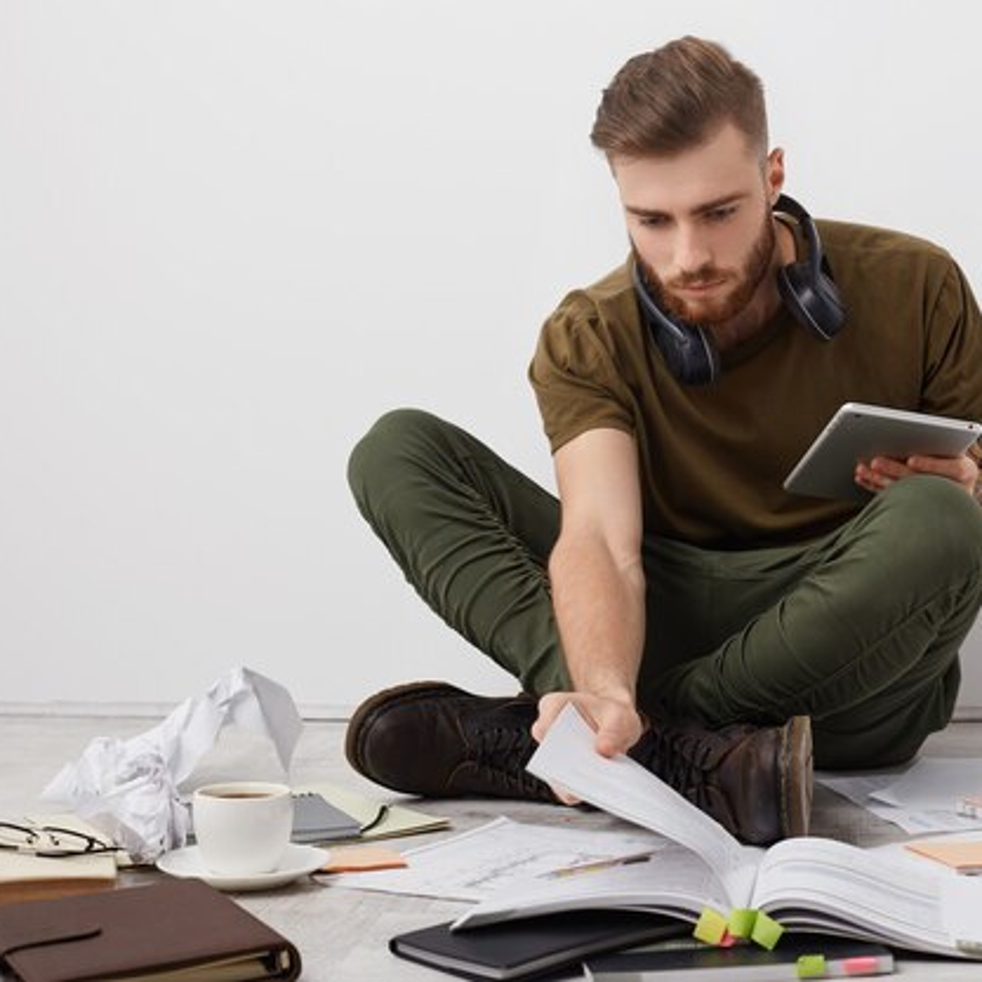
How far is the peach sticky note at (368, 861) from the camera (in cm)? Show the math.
Edge pixels: (319, 869), (406, 864)
Actual size: about 8.8 cm
Apparent size = sqrt((406 - 319)^2 + (869 - 864)^2) = 87 px
Focal length: about 1840 px
Depth = focal length * actual size / apparent size = 1840 * 8.8 / 87 = 186.1 cm
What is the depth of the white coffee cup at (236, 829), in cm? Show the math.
Edge pixels: (192, 824), (292, 824)
Actual size: about 9.4 cm
Apparent size = 292 - 192 = 100 px
Depth = focal length * actual size / apparent size = 1840 * 9.4 / 100 = 173.0 cm
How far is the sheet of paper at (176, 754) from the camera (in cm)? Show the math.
Edge pixels: (85, 821), (291, 694)
Actual size: about 25.6 cm
Apparent size = sqrt((291 - 85)^2 + (821 - 694)^2) = 242 px
Depth = focal length * actual size / apparent size = 1840 * 25.6 / 242 = 194.6 cm
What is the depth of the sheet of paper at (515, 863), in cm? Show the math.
Edge pixels: (329, 882), (662, 843)
Actual size: about 34.1 cm
Apparent size = sqrt((662 - 329)^2 + (882 - 843)^2) = 335 px
Depth = focal length * actual size / apparent size = 1840 * 34.1 / 335 = 187.3 cm
